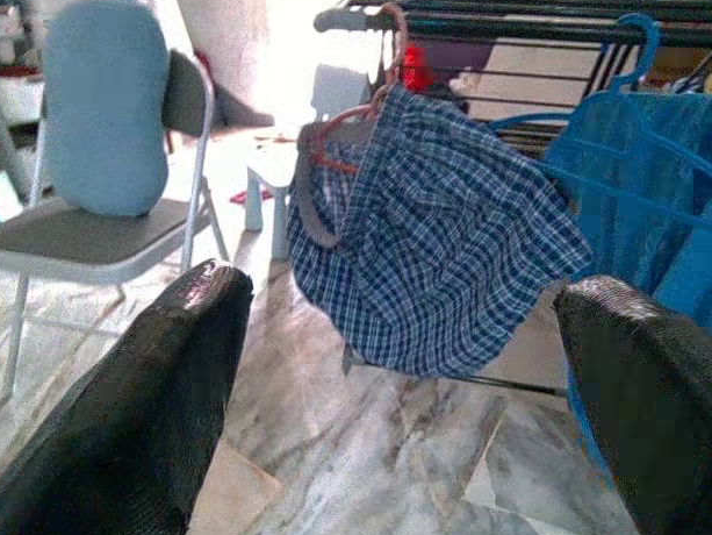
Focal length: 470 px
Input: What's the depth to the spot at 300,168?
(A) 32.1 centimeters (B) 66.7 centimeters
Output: B
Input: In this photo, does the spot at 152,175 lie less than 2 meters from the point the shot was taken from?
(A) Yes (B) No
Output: A
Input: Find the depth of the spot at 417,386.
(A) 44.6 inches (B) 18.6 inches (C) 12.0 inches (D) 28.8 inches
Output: A
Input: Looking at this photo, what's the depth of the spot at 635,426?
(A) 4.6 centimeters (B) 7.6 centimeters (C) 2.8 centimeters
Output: B
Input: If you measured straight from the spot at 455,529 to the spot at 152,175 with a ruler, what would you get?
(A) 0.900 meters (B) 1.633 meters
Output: A
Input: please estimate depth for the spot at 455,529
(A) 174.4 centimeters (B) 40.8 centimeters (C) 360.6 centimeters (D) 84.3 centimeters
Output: D
